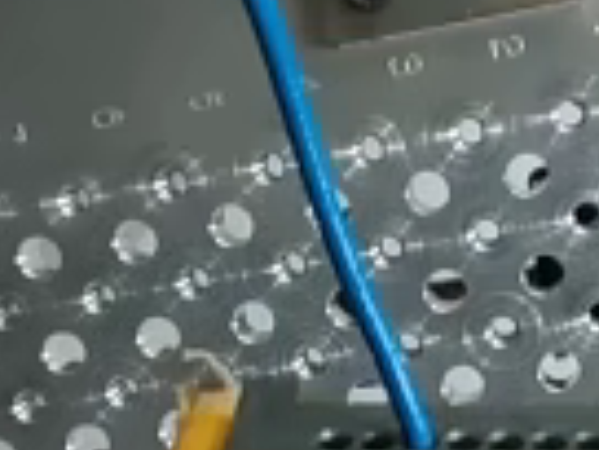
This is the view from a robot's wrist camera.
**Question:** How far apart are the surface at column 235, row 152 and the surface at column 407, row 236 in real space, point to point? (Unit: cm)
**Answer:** 4.1 centimeters

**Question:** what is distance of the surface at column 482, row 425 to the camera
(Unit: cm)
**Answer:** 11.8 centimeters

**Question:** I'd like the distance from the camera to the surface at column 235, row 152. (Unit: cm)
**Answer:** 29.2 centimeters

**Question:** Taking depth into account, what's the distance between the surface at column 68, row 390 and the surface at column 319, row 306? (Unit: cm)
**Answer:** 6.0 centimeters

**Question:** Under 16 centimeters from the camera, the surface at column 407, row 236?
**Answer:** no

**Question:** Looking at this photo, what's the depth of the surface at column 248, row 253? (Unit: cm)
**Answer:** 29.2 centimeters

